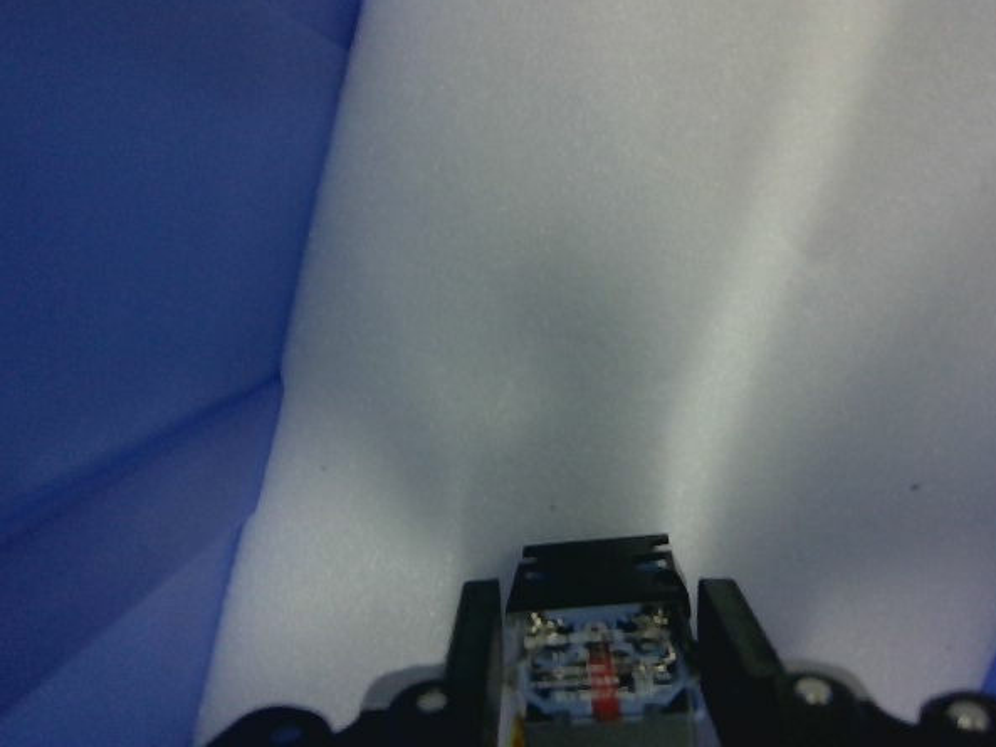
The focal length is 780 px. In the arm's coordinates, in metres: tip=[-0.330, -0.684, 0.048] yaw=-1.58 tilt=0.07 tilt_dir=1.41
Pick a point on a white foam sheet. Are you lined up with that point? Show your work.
White foam sheet: pixel (692, 244)
Spot straight below the gripper: (598, 625)
Gap right in the image ≈ 0.020 m
Gap up in the image ≈ 0.078 m
Image right, in the arm's axes = (cos(yaw), sin(yaw)) = (cos(-1.58), sin(-1.58)) = (-0.009, -1.000)
Image up, in the arm's axes = (-sin(yaw), cos(yaw)) = (1.000, -0.009)
Move = gap right × image right + gap up × image up = 0.020 × (-0.009, -1.000) + 0.078 × (1.000, -0.009) = (0.078, -0.021) m
New position = tip + move = (-0.330, -0.684) + (0.078, -0.021) = (-0.252, -0.705) m
Distance to move = √(0.078² + (-0.021)²) = 0.081 m
Lined up (within 0.02 m)? 0.081 ≥ 0.02, so no
